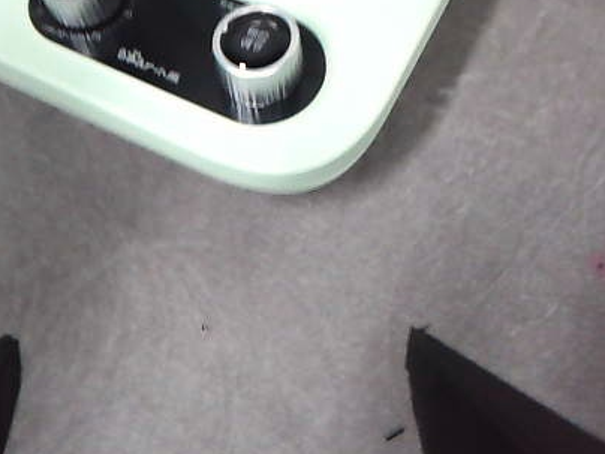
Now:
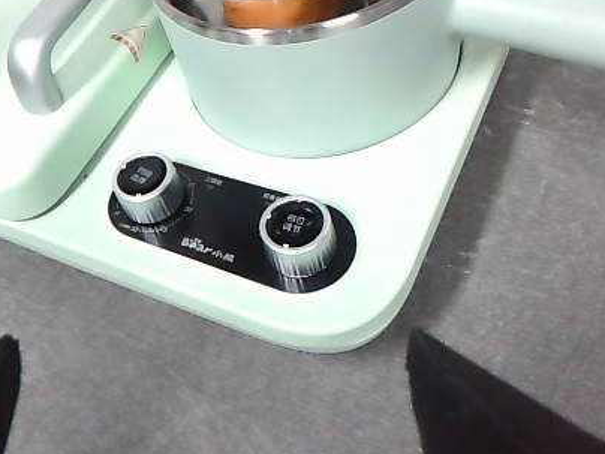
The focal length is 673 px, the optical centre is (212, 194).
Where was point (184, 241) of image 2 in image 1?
[121, 54]
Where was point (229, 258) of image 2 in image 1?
[174, 78]
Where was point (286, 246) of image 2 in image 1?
[243, 67]
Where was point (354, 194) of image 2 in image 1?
[327, 9]
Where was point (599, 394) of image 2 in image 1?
[566, 253]
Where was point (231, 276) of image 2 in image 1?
[175, 99]
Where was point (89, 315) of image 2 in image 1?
[8, 134]
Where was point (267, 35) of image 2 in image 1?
out of view
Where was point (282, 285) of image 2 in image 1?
[234, 114]
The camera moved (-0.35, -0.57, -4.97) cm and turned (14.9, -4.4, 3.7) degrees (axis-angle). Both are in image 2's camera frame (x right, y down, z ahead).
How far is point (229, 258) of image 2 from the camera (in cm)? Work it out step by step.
In image 1: (174, 78)
Lens distortion: small
Corrected for the turn = (174, 78) rotated by (-14.9, 4.4, -3.7) degrees = (224, 255)
Parallax in x = 224 - 229 = -5 px, too small to triangulate
Estimated depth ≈ 32.3 cm
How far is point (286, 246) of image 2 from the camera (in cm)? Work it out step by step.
In image 1: (243, 67)
Lens distortion: small
Corrected for the turn = (243, 67) rotated by (-14.9, 4.4, -3.7) degrees = (292, 240)
Parallax in x = 292 - 286 = 6 px, too small to triangulate
Estimated depth ≈ 30.0 cm
